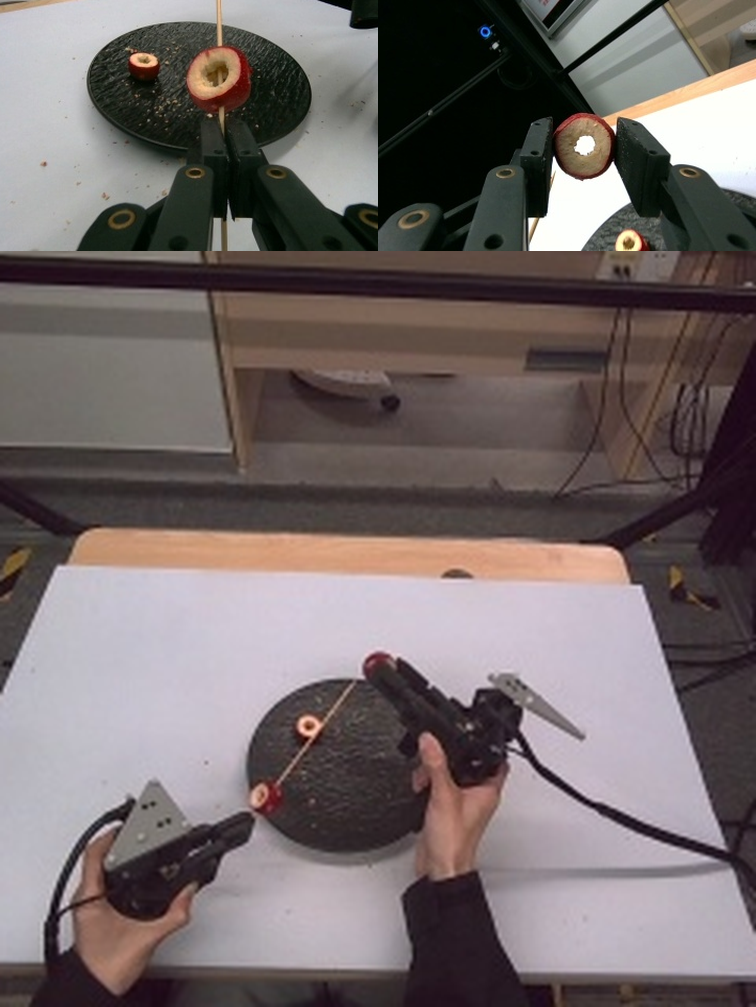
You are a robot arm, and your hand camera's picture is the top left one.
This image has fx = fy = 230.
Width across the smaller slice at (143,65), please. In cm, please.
It's about 2.7 cm across.
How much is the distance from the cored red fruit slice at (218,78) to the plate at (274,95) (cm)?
Somewhere around 14.0 cm.
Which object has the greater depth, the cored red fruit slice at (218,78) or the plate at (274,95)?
My answer is the plate.
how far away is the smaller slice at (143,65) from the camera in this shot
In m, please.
Approximately 0.211 m.
